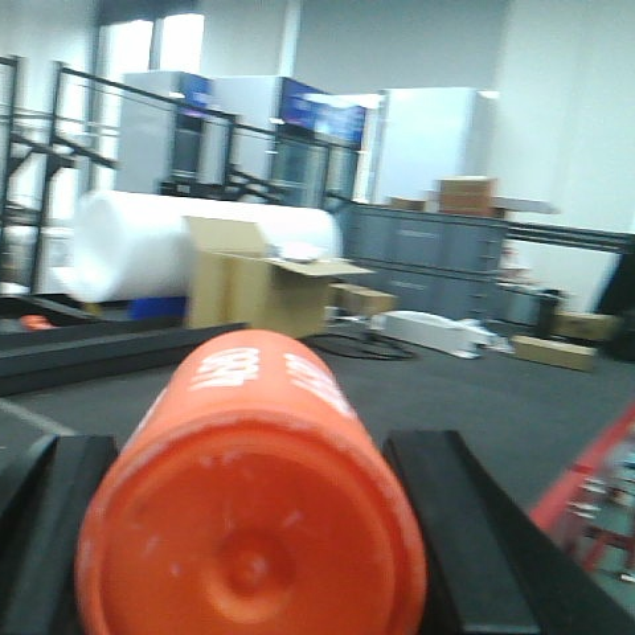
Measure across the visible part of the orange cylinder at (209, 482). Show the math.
True span ≈ 4.1 cm
Edges: (102, 482), (398, 482)
Span in the image = 398 − 102 = 296 px
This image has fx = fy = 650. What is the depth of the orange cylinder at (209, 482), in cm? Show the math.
Distance from the camera = focal length × true span / span in the image = 650 × 4.1 / 296 = 9.0 cm
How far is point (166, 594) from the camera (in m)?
0.089
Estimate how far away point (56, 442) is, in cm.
11.8
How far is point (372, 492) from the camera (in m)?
0.089
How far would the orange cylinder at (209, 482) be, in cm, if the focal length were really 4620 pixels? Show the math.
Distance from the camera = focal length × true span / span in the image = 4620 × 4.1 / 296 = 64.0 cm
